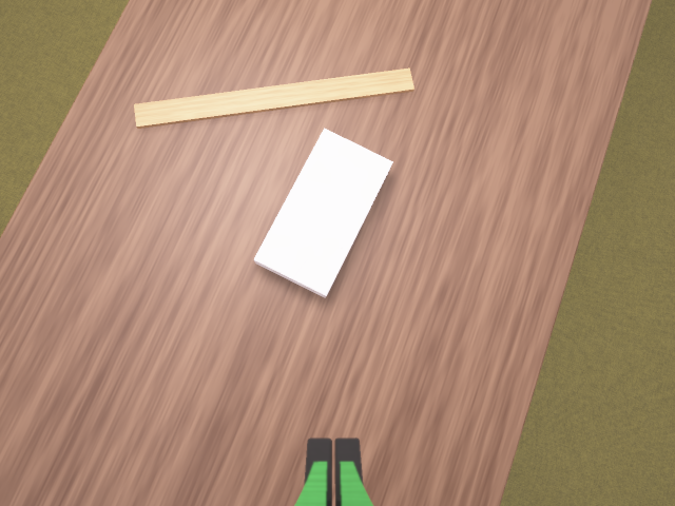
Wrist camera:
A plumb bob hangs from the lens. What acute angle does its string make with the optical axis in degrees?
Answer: 11
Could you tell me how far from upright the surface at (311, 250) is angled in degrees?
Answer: 90
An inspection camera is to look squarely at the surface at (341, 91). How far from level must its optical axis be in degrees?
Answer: 90
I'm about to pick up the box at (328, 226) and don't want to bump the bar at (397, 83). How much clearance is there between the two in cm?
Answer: 3.6
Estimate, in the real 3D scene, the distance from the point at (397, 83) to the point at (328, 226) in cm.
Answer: 17.1
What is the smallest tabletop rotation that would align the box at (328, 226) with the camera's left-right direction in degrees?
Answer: 64
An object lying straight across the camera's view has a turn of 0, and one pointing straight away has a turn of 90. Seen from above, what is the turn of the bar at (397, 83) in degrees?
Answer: 10
